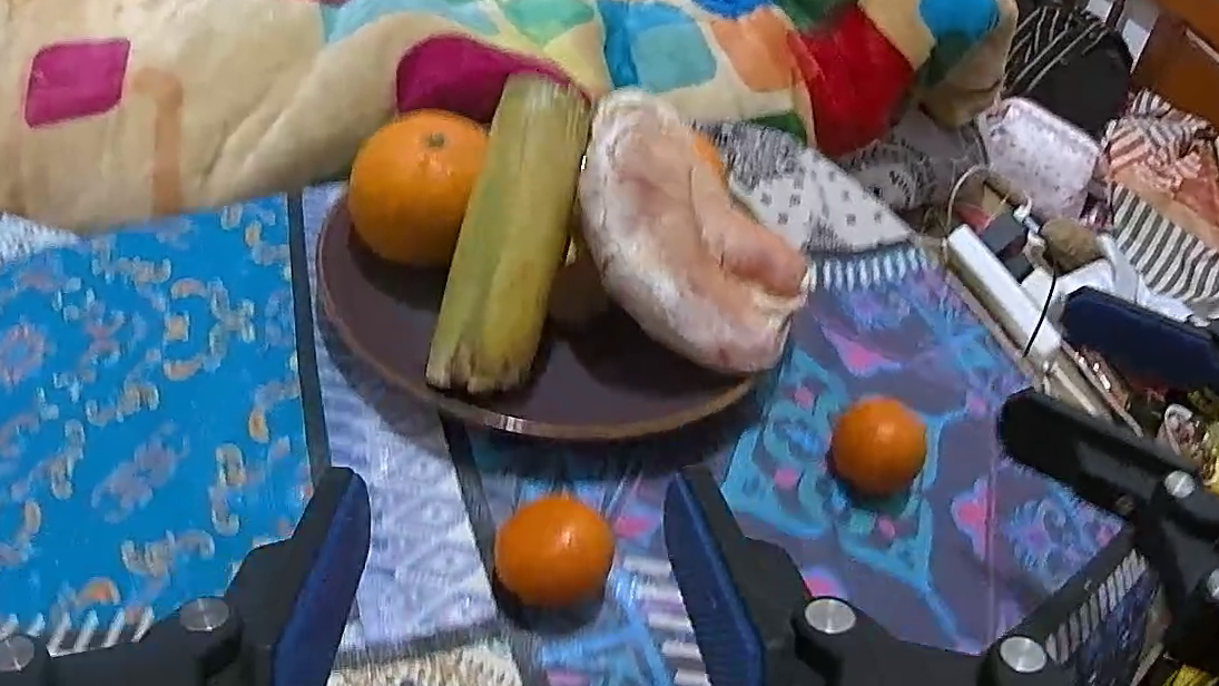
Viewing this photo on a small screen that starts at the top and scrolls down, which of the loose tangerine at 556,565 or the thick comforter at 408,35 comes into view last?
The loose tangerine.
If y counts upward from the bottom of the image, does min(y of the thick comforter at 408,35, y of the loose tangerine at 556,565) equal the y of the thick comforter at 408,35?
No.
